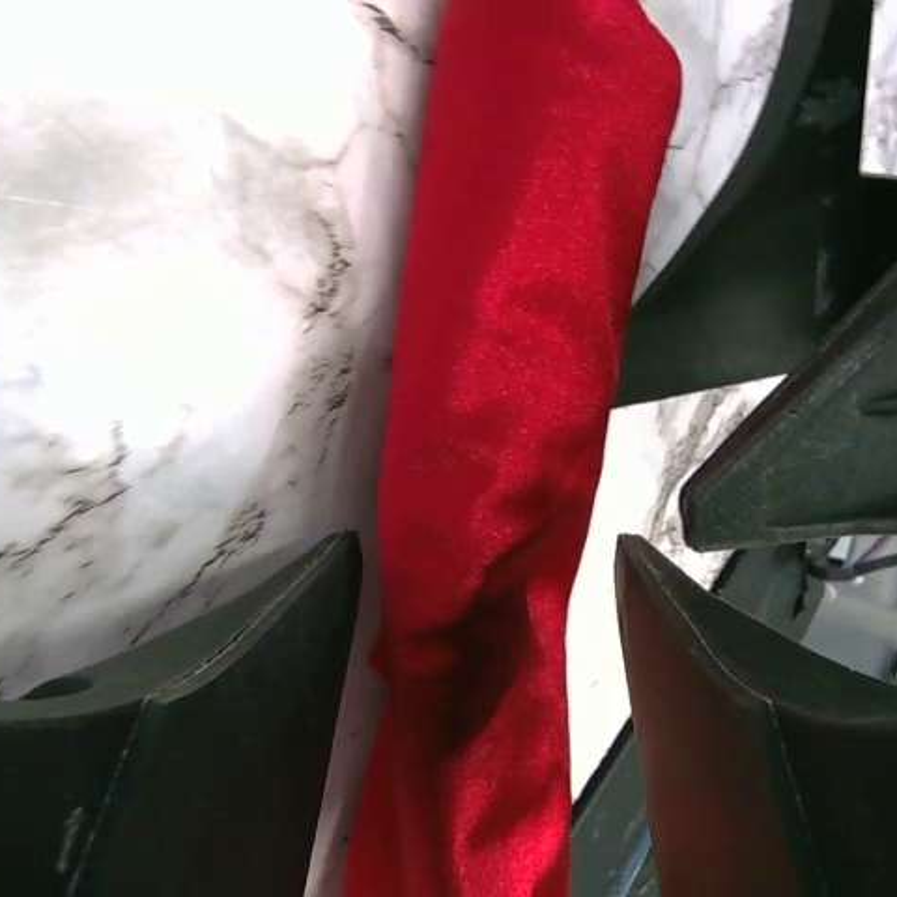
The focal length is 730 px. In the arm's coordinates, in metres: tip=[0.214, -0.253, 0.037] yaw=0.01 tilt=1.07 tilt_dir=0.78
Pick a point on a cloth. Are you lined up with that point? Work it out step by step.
Cloth: at (555, 92)
Spot straight below the gripper: (485, 549)
Error right in the image ≈ 0.010 m
Error up in the image ≈ 0.086 m
Image right, in the arm's axes = (cos(yaw), sin(yaw)) = (cos(0.01), sin(0.01)) = (1.000, 0.010)
Image up, in the arm's axes = (-sin(yaw), cos(yaw)) = (-0.010, 1.000)
Move = error right * image right + error up * image up = 0.010 * (1.000, 0.010) + 0.086 * (-0.010, 1.000) = (0.009, 0.086) m
Target = tip + move = (0.214, -0.253) + (0.009, 0.086) = (0.223, -0.167) m
Length of the move = sqrt(0.009^2 + 0.086^2) = 0.086 m
Lined up (within 0.02 m)? 0.086 >= 0.02, so no
